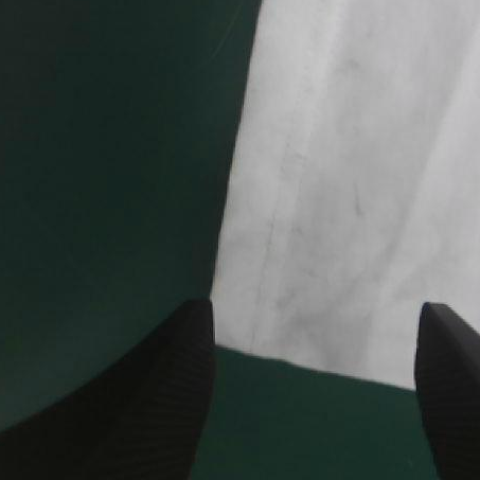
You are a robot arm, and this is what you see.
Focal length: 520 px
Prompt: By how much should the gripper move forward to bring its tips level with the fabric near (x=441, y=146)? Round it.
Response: It's 0.03 meters.

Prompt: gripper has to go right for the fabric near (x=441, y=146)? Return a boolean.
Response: true

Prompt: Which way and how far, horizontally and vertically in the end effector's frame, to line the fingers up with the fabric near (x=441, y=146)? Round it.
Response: Shift 0.03 meters to the right and 0.04 meters up.

